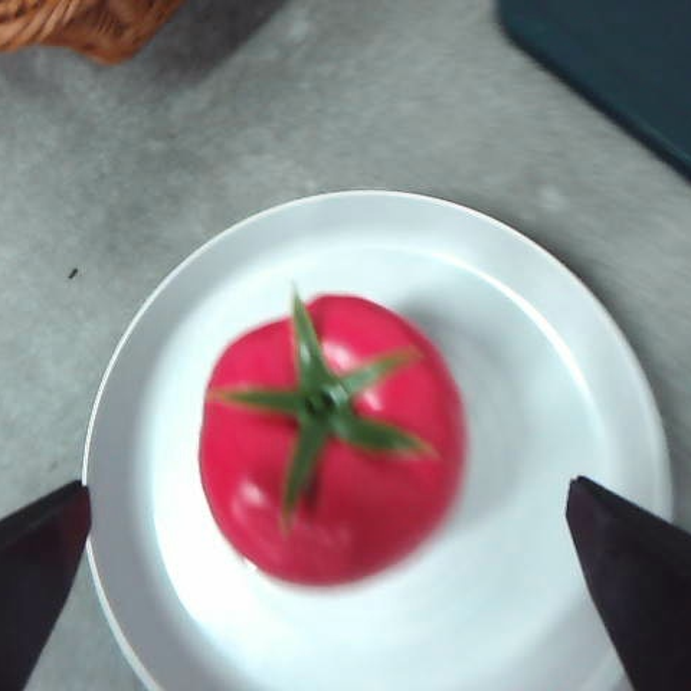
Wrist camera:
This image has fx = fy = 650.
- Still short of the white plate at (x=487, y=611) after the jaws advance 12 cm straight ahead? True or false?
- false
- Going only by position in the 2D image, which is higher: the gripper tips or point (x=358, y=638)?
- the gripper tips
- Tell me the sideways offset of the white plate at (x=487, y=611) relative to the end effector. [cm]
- right by 4.9 cm
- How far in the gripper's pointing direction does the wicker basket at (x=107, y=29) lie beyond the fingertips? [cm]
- ~18.1 cm
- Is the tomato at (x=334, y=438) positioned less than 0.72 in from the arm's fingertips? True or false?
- false
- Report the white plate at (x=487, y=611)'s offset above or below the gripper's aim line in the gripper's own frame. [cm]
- down by 7.9 cm
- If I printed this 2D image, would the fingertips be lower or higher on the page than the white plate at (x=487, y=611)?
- higher
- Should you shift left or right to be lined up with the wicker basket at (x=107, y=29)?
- left
